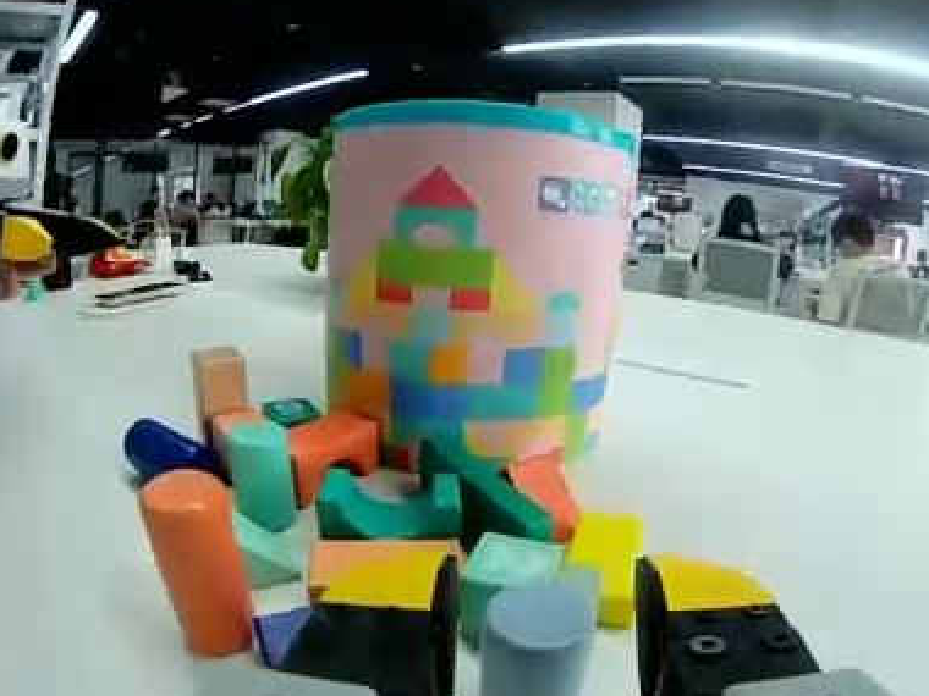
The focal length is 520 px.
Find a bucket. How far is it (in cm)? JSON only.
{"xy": [477, 213], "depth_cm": 24.7}
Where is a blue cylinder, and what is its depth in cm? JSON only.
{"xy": [539, 633], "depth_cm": 10.9}
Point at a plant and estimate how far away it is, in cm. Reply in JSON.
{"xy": [304, 194], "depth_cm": 73.8}
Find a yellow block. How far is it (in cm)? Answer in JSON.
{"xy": [609, 538], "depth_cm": 19.9}
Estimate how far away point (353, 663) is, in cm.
6.3
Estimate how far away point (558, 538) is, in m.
0.218
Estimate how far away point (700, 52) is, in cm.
405.4
